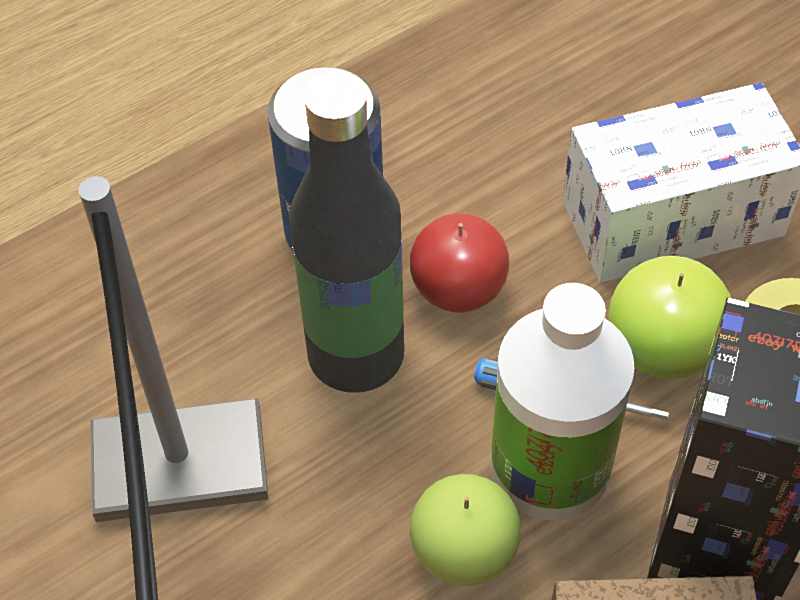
Looking at this photo, what's the depth of the bottle at (347, 244)? No need to be exact.
73 cm
Is point (707, 474) in front of point (487, 288), as seen from the camera? True or false?
true
Given 200 cm, is the box at (682, 180) nearer the camera than that? True or false?
true
Guess how far point (35, 488) is from the lens. No need to be exact.
82 cm
Could you estimate how far point (525, 510) is from the camera? No need to be exact.
80 cm
How far away does point (349, 580) sit from the point where this was shot? No need to be exact.
78 cm
Is point (127, 122) set back farther from the camera than point (597, 208)? True or false?
true
Please estimate how far the box at (682, 180) lies from point (707, 474). No need to be exact.
24 cm
